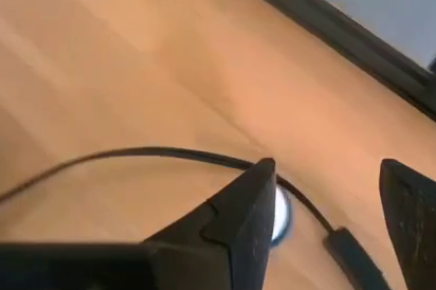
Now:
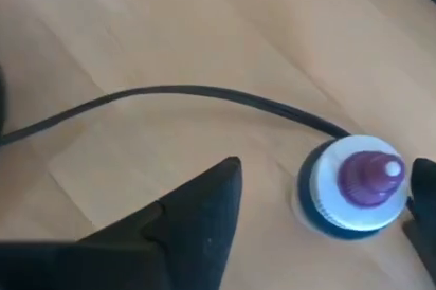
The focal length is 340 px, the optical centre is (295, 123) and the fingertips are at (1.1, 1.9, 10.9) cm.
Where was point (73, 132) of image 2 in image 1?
[34, 199]
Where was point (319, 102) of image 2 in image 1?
[250, 148]
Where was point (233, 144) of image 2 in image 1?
[182, 194]
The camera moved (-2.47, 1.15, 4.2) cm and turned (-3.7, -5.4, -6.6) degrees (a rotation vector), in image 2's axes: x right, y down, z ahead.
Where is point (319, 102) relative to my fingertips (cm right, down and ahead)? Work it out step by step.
In image 1: (250, 148)
Lens distortion: small
Corrected for the turn = (250, 148) rotated by (3.7, 5.4, 6.6) degrees = (281, 122)
Parallax in x = 281 - 319 = -38 px
Pixels from centre = 281 - 295 = -14 px
Depth = (focal length · move right - pixels from centre · move ahead) / parallax = (340 · (-2.47) - (-14) · 4.2) / (-38) = (-839.8 - (-58.8)) / (-38) = -781 / (-38) = 20.6 cm
Right of the camera = (x - centre x) · depth / focal length = (319 - 295) · 20.6 / 340 = 1.5 cm
Down from the camera = (y - centre y) · depth / focal length = (102 - 123) · 20.6 / 340 = -1.3 cm
From the fingertips = (right, down, depth) - fingertips = (1.5, -1.3, 20.6) - (1.1, 1.9, 10.9) = (0.4, -3.2, 9.7) cm
Between the fingers? no
